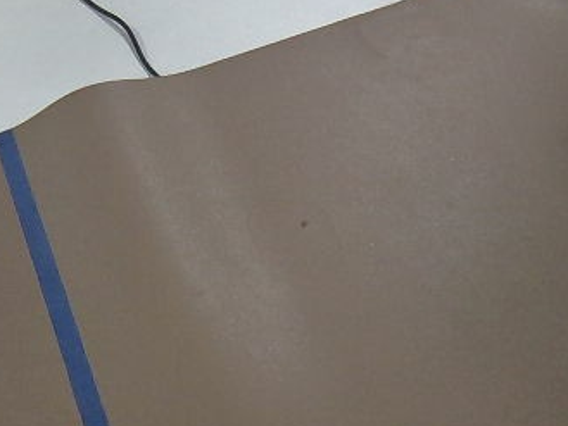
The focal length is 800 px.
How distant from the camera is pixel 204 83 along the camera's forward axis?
0.438 metres

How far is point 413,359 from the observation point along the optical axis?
13.50 inches

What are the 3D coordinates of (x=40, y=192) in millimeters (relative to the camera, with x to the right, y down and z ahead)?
(-121, -10, 400)

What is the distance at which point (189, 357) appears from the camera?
34.7 cm

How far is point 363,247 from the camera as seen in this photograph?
377 millimetres

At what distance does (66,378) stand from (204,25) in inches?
13.66

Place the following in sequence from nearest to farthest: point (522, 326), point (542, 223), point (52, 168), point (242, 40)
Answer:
1. point (522, 326)
2. point (542, 223)
3. point (52, 168)
4. point (242, 40)

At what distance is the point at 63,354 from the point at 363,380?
0.132 meters

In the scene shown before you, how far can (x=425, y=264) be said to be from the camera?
0.370m

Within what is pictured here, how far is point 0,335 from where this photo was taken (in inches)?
14.02

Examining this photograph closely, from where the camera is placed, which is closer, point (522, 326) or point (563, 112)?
point (522, 326)

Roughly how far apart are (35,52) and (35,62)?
10 millimetres

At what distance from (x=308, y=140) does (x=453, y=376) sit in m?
0.144

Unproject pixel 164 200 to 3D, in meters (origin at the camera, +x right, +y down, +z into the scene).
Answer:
(-0.058, -0.006, 0.395)

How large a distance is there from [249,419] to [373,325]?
70 millimetres

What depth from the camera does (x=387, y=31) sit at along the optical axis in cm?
45.6

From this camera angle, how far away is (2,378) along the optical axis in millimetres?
344

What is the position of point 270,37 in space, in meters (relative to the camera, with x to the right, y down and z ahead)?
(-0.010, -0.129, 0.607)

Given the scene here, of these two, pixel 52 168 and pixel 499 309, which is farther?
pixel 52 168

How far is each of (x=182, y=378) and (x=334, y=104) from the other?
0.169m

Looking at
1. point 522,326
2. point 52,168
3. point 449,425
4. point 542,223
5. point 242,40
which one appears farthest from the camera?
point 242,40

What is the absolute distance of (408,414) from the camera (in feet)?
1.078

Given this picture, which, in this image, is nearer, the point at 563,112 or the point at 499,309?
the point at 499,309
